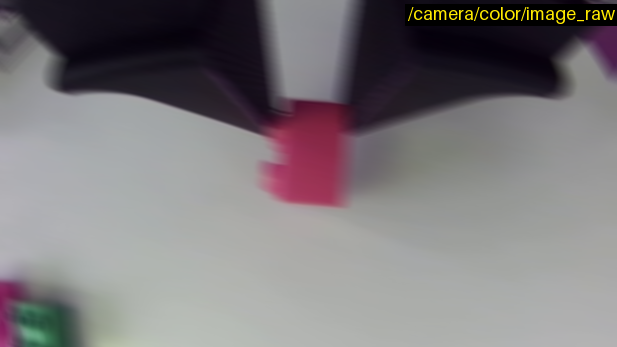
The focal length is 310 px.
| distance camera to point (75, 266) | 11.5 centimeters. |
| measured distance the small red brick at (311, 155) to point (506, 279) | 11.2 centimeters. |
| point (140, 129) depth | 13.5 centimeters. |
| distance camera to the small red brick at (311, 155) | 10.0 centimeters. |
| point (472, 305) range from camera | 11.7 centimeters. |
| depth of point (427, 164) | 13.5 centimeters. |
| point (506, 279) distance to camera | 12.1 centimeters. |
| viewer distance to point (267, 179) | 10.8 centimeters. |
